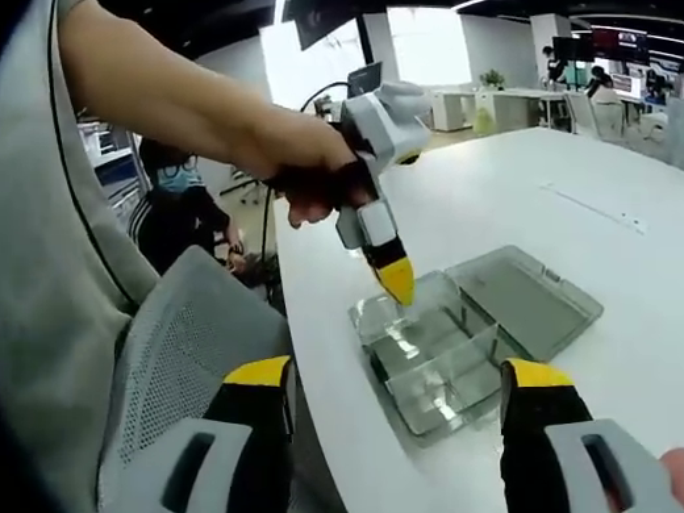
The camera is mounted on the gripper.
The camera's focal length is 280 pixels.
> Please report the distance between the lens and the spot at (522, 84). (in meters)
4.16 m
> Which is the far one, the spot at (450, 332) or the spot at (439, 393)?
the spot at (450, 332)
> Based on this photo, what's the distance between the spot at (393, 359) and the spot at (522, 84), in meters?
6.59 m
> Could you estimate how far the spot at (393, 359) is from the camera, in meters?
0.28 m
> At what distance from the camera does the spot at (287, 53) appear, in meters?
3.45 m
